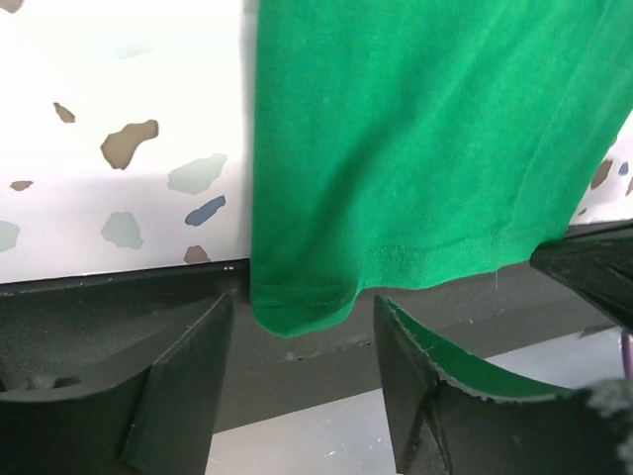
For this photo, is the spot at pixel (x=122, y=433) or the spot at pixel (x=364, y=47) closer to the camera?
spot at pixel (x=122, y=433)
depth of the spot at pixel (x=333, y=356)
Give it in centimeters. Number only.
20.7
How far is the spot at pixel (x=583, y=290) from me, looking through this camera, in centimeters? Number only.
21.0
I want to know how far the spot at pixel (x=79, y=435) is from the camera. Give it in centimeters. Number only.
5.3
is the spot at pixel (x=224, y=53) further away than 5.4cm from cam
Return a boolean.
True
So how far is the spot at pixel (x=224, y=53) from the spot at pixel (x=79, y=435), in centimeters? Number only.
10.0
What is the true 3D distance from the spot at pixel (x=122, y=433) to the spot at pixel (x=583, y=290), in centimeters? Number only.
23.0
